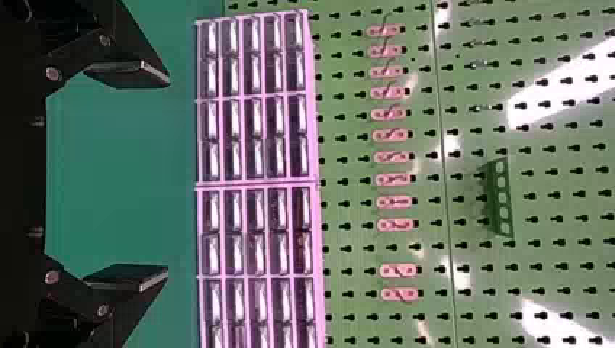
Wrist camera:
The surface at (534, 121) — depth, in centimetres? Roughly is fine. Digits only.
68
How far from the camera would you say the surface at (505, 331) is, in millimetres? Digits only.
645
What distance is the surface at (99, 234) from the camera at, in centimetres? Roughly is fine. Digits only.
36
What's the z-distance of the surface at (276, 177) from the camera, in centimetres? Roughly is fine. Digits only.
57
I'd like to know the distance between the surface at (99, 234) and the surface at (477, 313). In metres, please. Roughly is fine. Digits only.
0.70
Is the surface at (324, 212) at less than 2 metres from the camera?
Yes.
